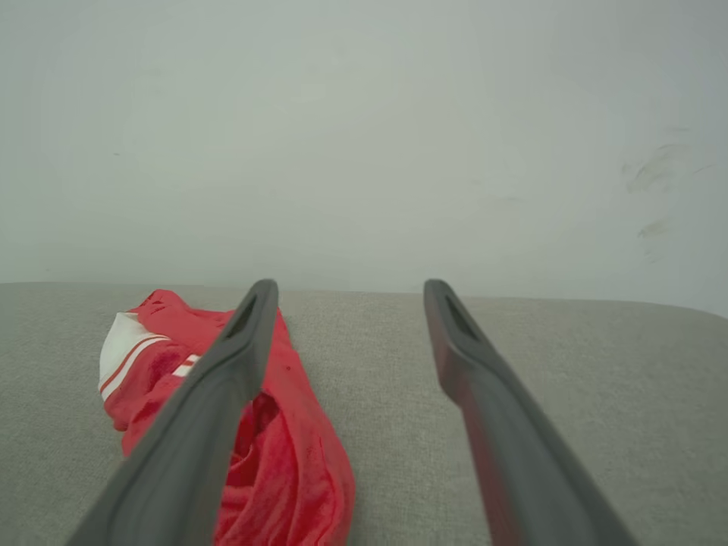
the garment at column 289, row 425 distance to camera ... 18 cm
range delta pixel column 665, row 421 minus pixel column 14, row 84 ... -32 cm
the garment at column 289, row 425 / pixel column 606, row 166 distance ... 56 cm
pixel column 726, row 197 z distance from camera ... 53 cm
